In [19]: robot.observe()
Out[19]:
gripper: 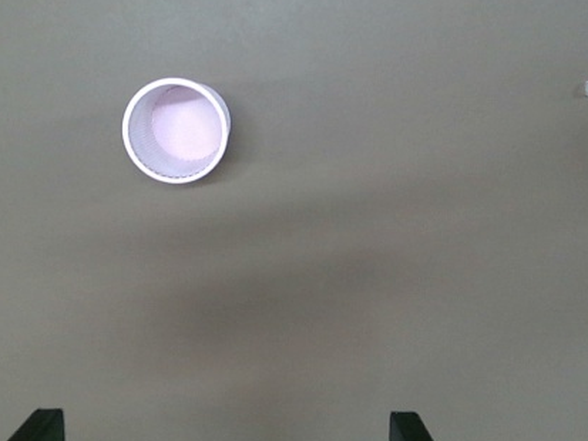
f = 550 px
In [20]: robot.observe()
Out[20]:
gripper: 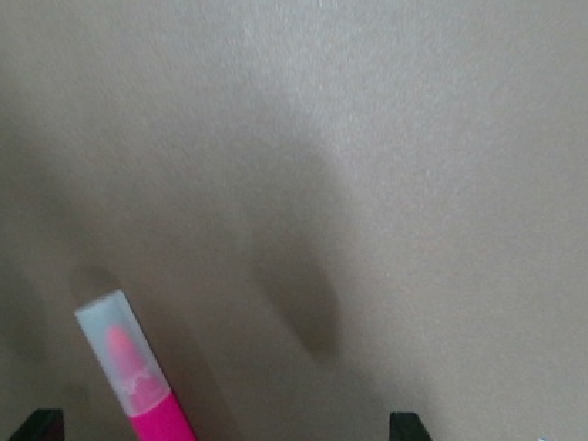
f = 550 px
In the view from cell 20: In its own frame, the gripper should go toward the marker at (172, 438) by 0.018 metres to the left and 0.008 metres down.
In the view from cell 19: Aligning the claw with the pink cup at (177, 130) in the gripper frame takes 0.079 metres to the left and 0.114 metres up.
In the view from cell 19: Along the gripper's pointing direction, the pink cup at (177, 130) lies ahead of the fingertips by 0.413 metres.
